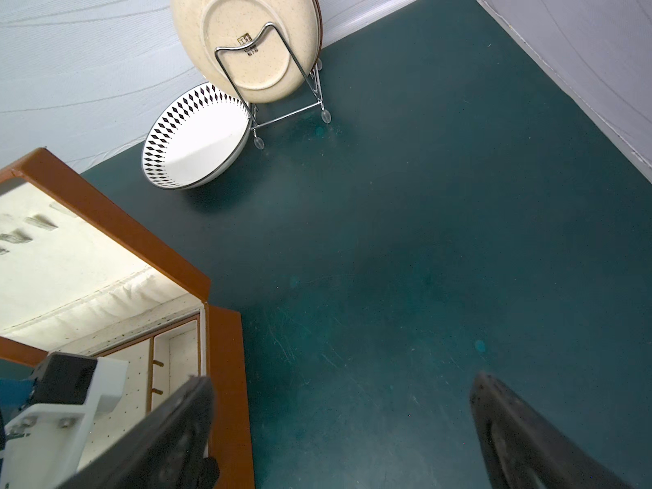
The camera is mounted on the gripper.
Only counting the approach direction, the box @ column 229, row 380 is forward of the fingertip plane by 13.0cm.
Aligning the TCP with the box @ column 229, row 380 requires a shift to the left.
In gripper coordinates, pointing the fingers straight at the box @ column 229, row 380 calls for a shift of 11.5cm left and 16.4cm down.
